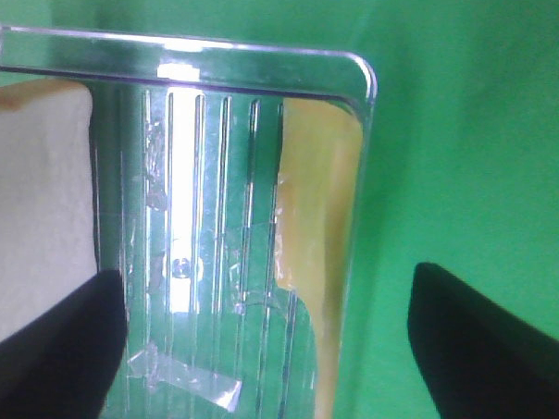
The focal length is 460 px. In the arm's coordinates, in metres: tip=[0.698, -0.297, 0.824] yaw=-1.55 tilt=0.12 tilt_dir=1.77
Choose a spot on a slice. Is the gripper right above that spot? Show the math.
Slice: pixel (321, 150)
Where the gripper would land: (280, 192)
Offset right in the image ≈ 0.015 m
Offset up in the image ≈ 0.023 m
Image right, in the arm's axes = (cos(yaw), sin(yaw)) = (cos(-1.55), sin(-1.55)) = (0.021, -1.000)
Image up, in the arm's axes = (-sin(yaw), cos(yaw)) = (1.000, 0.021)
Move = offset right × image right + offset up × image up = 0.015 × (0.021, -1.000) + 0.023 × (1.000, 0.021) = (0.023, -0.015) m
Target = tip + move = (0.698, -0.297) + (0.023, -0.015) = (0.721, -0.312) m
Distance to move = √(0.023² + (-0.015)²) = 0.027 m
Lined up (within 0.02 m)? 0.027 ≥ 0.02, so no
